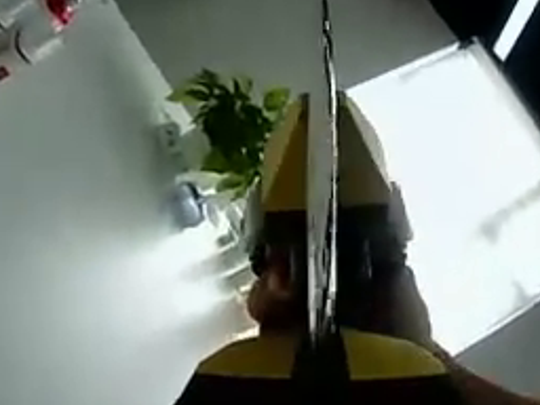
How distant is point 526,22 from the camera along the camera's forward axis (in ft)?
6.274

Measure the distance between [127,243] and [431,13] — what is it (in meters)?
2.840

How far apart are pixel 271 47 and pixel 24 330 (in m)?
2.718

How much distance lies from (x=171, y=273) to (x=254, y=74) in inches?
85.92

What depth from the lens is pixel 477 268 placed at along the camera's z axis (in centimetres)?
241.8

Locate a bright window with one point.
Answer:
[477,203]

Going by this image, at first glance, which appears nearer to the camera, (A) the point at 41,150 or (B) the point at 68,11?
(B) the point at 68,11

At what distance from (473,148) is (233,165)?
6.415ft

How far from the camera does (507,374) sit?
2.253 m

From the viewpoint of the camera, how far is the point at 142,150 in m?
0.961

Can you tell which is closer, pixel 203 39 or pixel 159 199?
pixel 159 199

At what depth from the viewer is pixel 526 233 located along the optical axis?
2419 mm

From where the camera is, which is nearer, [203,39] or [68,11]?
[68,11]

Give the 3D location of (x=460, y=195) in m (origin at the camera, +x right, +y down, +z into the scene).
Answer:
(1.137, -0.018, 2.508)

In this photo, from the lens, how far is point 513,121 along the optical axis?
8.351 ft

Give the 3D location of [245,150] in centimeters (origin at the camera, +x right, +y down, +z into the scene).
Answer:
(-6.4, -13.4, 116.7)

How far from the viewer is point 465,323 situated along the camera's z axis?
2.372 meters

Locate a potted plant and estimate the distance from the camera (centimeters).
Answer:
(233, 119), 115.5 centimeters

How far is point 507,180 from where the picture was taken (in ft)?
8.159
